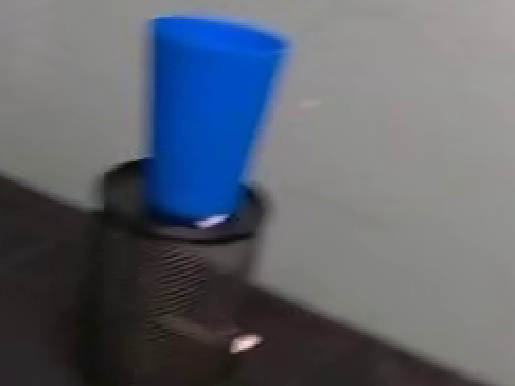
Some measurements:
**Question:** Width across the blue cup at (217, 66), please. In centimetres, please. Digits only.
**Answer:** 4.9

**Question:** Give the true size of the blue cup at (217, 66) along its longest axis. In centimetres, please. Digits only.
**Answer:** 9.3

